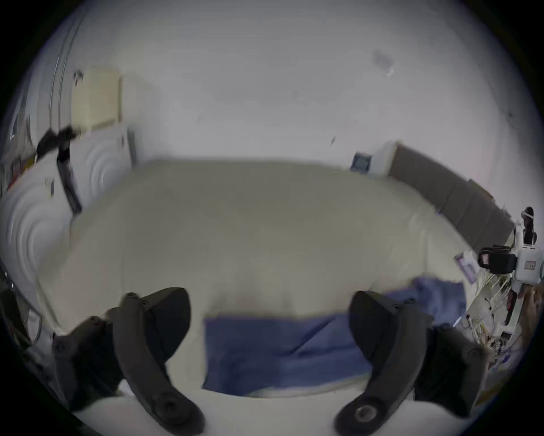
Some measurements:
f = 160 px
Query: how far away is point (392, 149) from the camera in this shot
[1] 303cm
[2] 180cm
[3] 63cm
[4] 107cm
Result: [4]
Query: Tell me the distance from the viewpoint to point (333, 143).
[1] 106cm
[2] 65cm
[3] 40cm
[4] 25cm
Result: [1]
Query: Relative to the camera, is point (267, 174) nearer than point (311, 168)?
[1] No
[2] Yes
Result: [2]
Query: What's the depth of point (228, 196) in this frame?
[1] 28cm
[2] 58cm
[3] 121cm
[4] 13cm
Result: [2]
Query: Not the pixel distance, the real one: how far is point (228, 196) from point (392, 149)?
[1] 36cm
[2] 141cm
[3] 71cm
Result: [2]
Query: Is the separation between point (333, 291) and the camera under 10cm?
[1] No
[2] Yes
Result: [1]
